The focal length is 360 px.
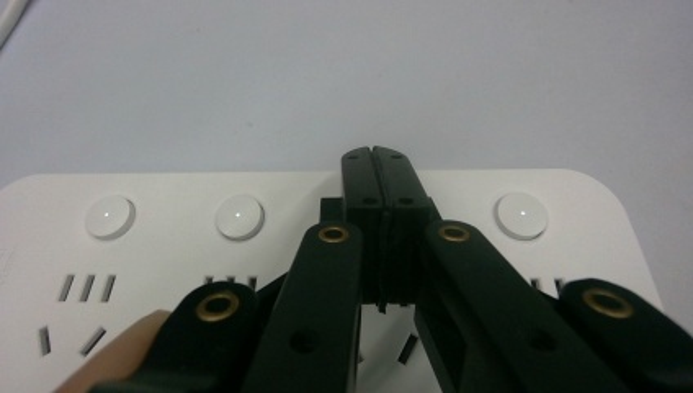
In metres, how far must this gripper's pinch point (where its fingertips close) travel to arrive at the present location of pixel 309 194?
0.023

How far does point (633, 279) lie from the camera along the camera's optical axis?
96mm

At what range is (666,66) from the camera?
16.9 cm

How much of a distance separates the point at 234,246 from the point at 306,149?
0.064m

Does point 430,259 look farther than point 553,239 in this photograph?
No

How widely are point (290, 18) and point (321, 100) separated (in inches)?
2.61

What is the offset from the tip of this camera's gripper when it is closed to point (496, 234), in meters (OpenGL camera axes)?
(0.035, -0.009, 0.006)

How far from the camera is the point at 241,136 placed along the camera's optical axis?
165mm

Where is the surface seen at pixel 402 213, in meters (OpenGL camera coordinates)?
(0.013, -0.004, -0.082)

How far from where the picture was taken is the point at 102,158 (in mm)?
165

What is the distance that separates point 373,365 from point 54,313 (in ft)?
0.305

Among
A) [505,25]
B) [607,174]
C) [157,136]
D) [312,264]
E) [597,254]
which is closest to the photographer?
[312,264]

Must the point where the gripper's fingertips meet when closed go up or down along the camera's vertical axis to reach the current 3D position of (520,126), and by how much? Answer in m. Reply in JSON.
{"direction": "up", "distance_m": 0.033}

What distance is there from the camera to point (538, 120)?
159 millimetres

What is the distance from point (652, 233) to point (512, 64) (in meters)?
0.096

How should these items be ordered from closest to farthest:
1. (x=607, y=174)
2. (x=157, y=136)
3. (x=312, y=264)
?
(x=312, y=264), (x=607, y=174), (x=157, y=136)

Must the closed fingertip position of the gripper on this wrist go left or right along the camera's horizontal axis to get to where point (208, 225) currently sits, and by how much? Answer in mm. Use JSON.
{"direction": "left", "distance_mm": 54}

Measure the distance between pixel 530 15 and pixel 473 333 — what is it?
0.649 feet

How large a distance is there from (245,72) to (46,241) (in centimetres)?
11.5

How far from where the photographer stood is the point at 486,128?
0.521 feet

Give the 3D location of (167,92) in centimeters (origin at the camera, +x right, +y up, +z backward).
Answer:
(-9.2, 5.4, -18.2)

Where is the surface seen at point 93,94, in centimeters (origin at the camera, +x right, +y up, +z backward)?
(-13.3, 5.4, -18.5)

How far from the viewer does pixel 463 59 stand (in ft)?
0.589

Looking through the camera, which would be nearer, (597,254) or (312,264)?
(312,264)

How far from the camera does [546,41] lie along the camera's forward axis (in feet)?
0.596

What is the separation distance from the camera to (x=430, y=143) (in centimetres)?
15.7

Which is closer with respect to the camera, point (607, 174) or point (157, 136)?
point (607, 174)
